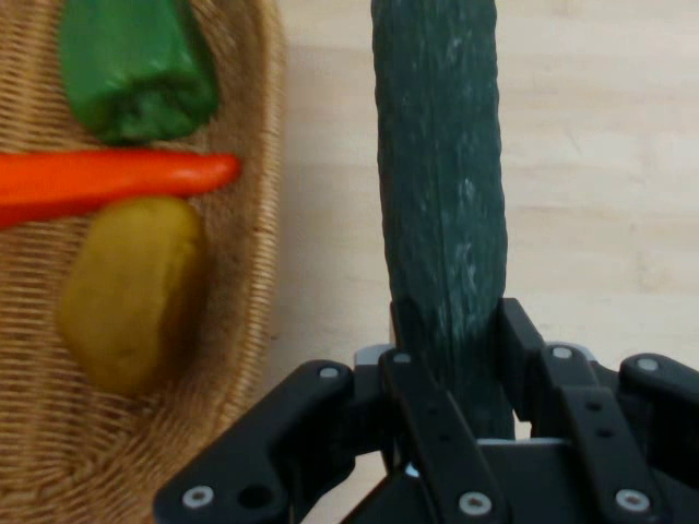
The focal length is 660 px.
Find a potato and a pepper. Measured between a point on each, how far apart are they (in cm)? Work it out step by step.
Potato: at (131, 289), depth ≈ 28.3 cm
Pepper: at (131, 64), depth ≈ 30.0 cm
Difference in the image plane ≈ 10.1 cm
Depth difference = 30.0 - 28.3 = 1.7 cm
Total distance = √(difference in the image plane² + depth difference²) = √(10.1² + 1.7²) = 10.2 cm
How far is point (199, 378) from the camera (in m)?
0.32
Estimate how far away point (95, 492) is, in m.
0.31
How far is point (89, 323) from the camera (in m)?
0.28
